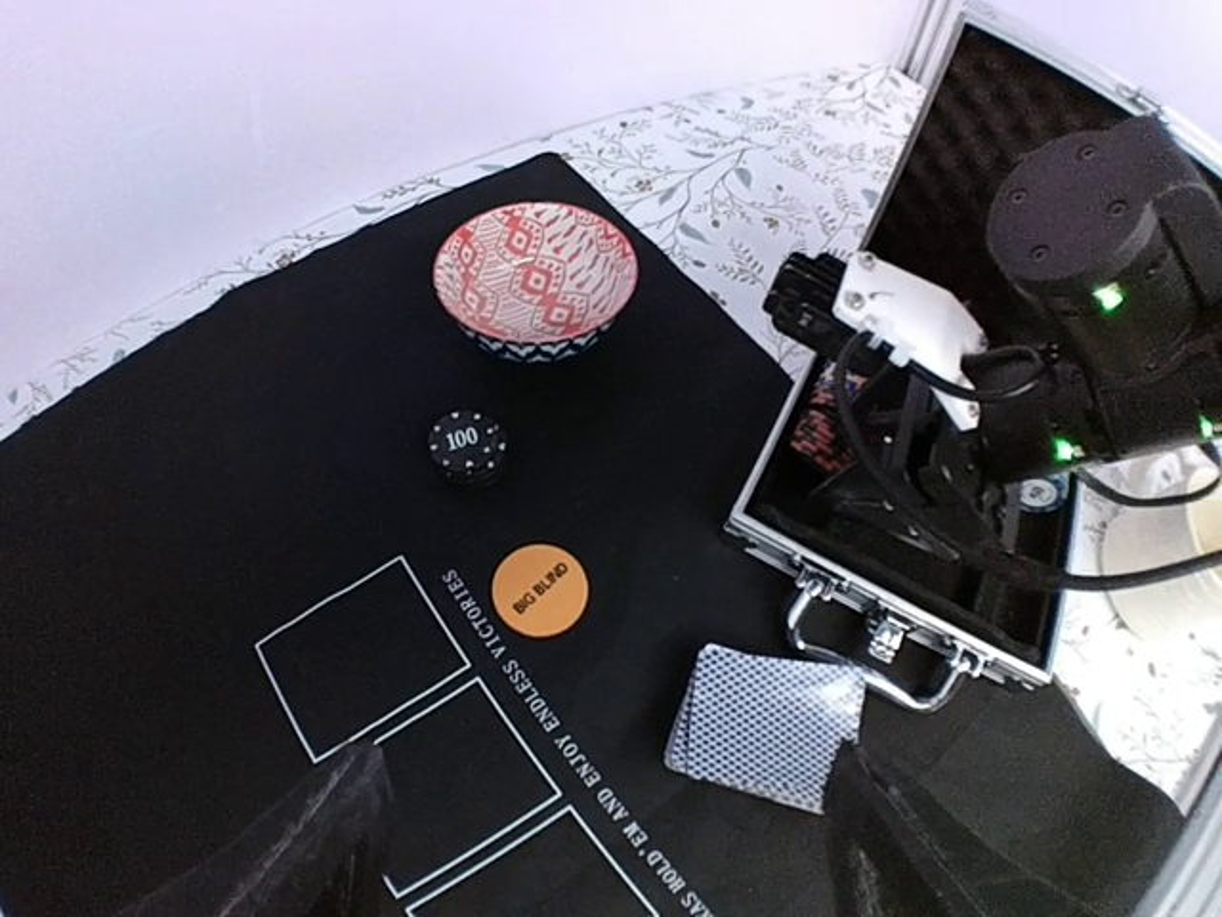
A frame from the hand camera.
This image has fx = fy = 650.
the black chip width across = 0.041 metres.
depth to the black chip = 0.348 metres.
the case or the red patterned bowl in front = The case.
